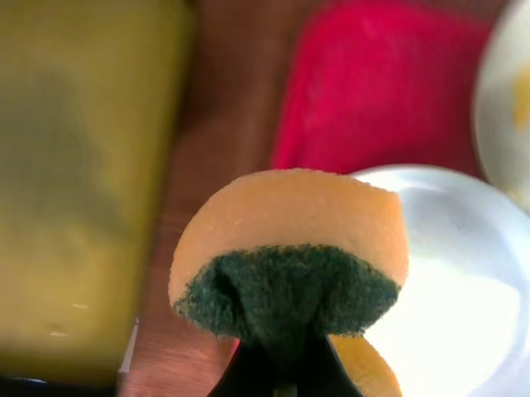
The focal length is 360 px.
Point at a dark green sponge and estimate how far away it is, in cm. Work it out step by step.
Position in the image: (274, 297)
Edge pixels: (264, 347), (312, 245)
Size in the image = √((312 - 264)² + (347 - 245)²) = 113 px
Physical size ≈ 2.3 cm
Distance from the camera = focal length · physical size / size in the image = 360 · 2.3 / 113 = 7.3 cm
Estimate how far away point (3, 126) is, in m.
0.21
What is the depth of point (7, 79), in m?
0.21
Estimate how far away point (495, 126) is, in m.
0.24
